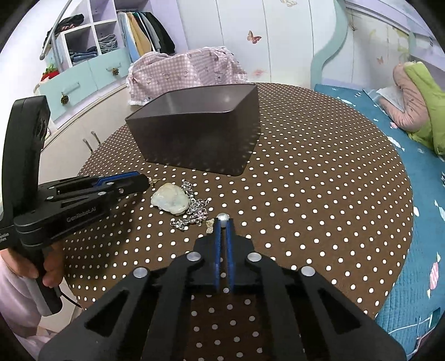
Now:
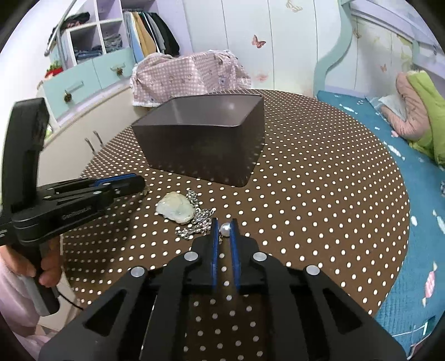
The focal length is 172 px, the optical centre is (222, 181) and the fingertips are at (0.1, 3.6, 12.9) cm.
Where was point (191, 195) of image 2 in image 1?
[185, 185]
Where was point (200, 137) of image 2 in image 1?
[195, 127]
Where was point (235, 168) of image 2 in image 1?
[231, 157]
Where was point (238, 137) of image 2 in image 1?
[232, 125]
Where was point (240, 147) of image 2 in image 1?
[235, 135]
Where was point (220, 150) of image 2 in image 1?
[215, 139]
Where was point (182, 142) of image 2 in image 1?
[176, 132]
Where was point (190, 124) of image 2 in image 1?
[183, 113]
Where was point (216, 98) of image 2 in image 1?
[210, 89]
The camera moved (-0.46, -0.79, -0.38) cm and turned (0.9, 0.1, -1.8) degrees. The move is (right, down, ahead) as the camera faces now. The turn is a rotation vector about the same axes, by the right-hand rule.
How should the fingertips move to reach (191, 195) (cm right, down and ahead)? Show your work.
In image 1: (185, 185)
Lens distortion: small
Without the rotation = (185, 185) rotated by (-0.9, -0.1, 1.8) degrees = (185, 187)
Parallax in y = 187 - 195 = -8 px, too small to triangulate
Depth ≈ 17.6 cm
Right of the camera = (x - centre x) × depth / focal length = (191 - 222) × 17.6 / 172 = -3.2 cm
Down from the camera = (y - centre y) × depth / focal length = (195 - 181) × 17.6 / 172 = 1.4 cm
From the fingertips = (right, down, depth) - fingertips = (-3.2, 1.4, 17.6) - (0.1, 3.6, 12.9) = (-3.3, -2.2, 4.7) cm
Between the fingers? no
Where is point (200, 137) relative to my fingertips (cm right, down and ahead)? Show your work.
In image 1: (195, 127)
Lens distortion: small
Without the rotation = (195, 127) rotated by (-0.9, -0.1, 1.8) degrees = (196, 129)
Parallax in y = 129 - 137 = -8 px, too small to triangulate
Depth ≈ 15.1 cm
Right of the camera ≈ -2.0 cm
Down from the camera ≈ -4.0 cm
From the fingertips = (right, down, depth) - fingertips = (-2.0, -4.0, 15.1) - (0.1, 3.6, 12.9) = (-2.1, -7.6, 2.2) cm
Between the fingers? no
